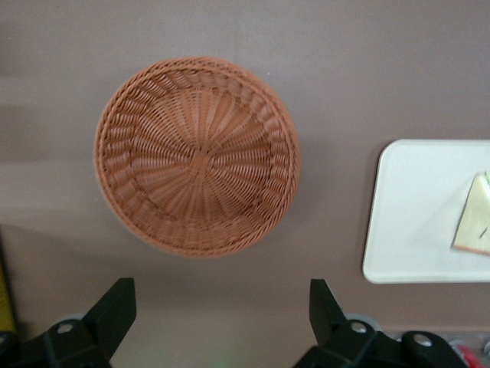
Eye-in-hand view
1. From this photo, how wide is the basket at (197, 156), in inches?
11
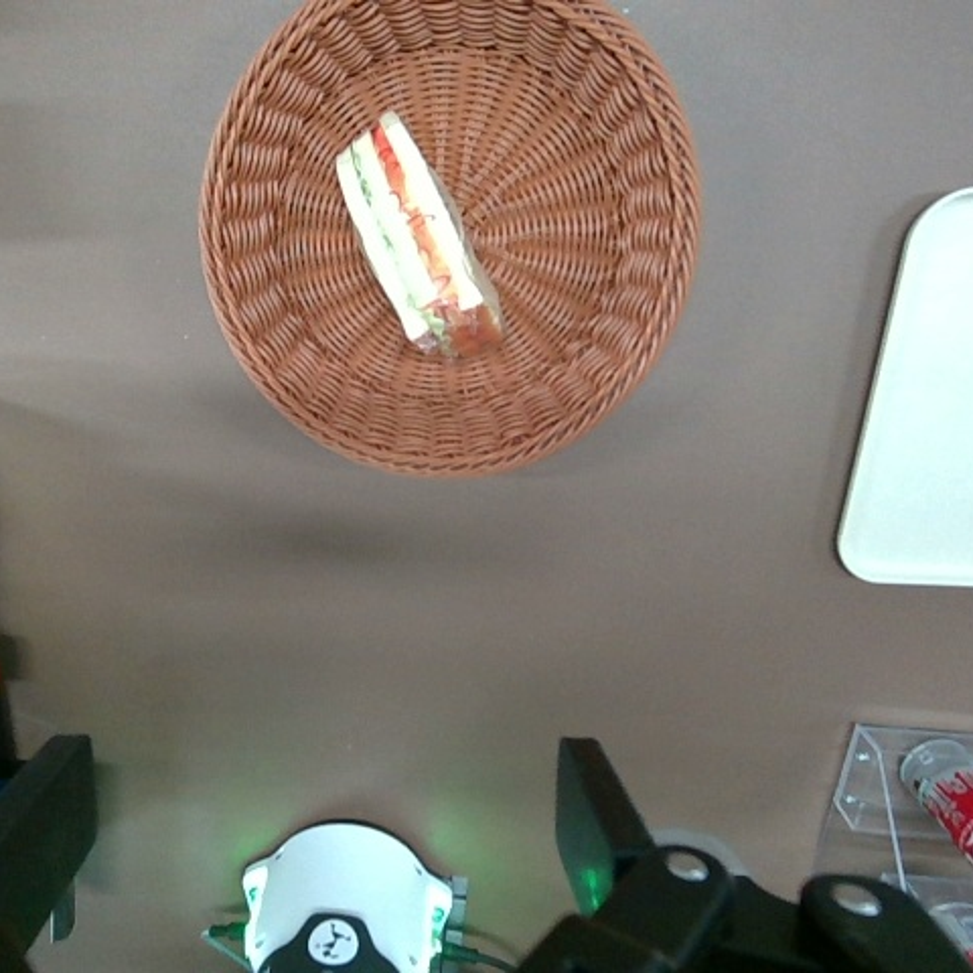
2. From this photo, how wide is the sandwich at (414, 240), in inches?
2
